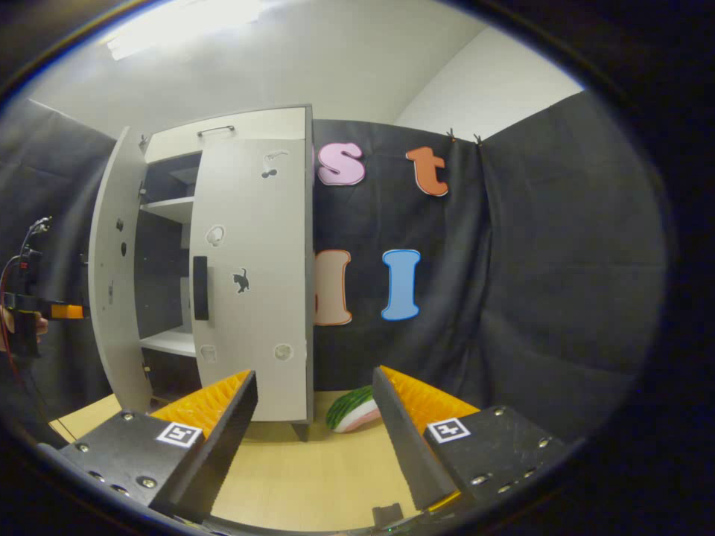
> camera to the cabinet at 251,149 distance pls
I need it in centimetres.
47 centimeters
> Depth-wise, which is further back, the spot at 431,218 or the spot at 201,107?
the spot at 201,107
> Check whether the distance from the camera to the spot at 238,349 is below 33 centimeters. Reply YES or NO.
NO
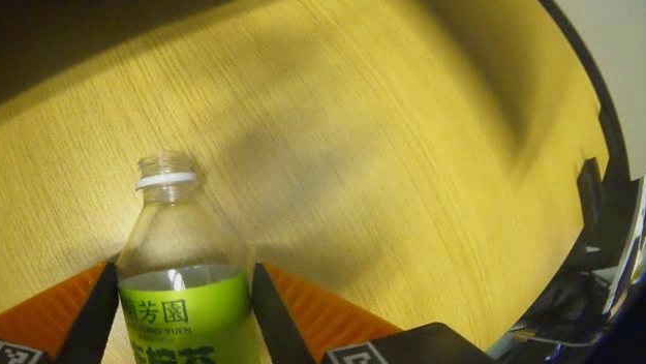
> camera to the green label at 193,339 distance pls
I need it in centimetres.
12 centimeters
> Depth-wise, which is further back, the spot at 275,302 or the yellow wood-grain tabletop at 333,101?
the yellow wood-grain tabletop at 333,101
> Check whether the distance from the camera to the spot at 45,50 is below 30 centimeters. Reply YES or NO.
YES
